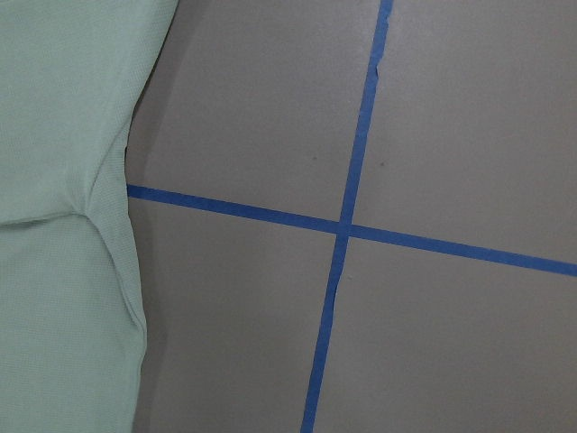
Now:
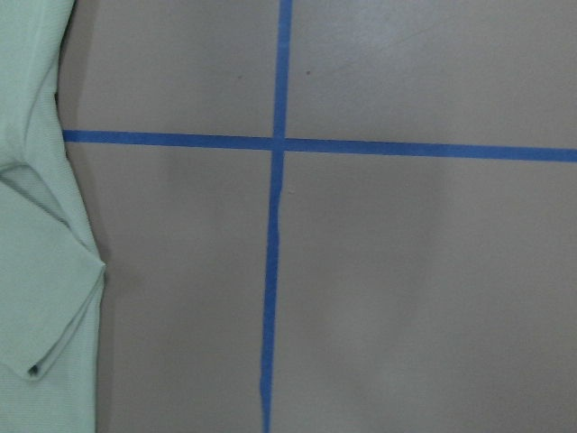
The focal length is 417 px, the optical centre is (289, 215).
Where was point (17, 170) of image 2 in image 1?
[72, 219]
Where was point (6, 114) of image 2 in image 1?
[71, 161]
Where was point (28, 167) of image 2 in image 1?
[85, 217]
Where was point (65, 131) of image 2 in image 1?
[129, 186]
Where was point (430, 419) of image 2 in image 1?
out of view
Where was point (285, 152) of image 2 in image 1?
[349, 238]
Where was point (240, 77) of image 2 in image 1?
[314, 158]
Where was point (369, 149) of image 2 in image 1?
[431, 246]
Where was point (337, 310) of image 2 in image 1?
[382, 399]
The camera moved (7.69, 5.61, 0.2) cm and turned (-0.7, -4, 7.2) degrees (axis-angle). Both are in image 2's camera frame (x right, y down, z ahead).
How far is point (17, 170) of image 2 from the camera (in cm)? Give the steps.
Same point in image 1: (72, 219)
Lens distortion: small
Corrected for the turn = (72, 219) rotated by (0.7, 4, -7.2) degrees = (110, 238)
Shift in x = 110 - 17 = 93 px
Pixels from centre = 110 - 289 = -179 px
Depth = (focal length * move right - pixels from centre * move ahead) / shift = (417 * 7.69 - (-179) * 0.2) / 93 = (3206.73 - (-35.8)) / 93 = 3242.53 / 93 = 34.9 cm
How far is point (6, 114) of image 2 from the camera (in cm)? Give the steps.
Same point in image 1: (71, 161)
Lens distortion: small
Corrected for the turn = (71, 161) rotated by (0.7, 4, -7.2) degrees = (101, 183)
Shift in x = 101 - 6 = 95 px
Pixels from centre = 101 - 289 = -188 px
Depth = (focal length * move right - pixels from centre * move ahead) / shift = (417 * 7.69 - (-188) * 0.2) / 95 = (3206.73 - (-37.6)) / 95 = 3244.33 / 95 = 34.2 cm
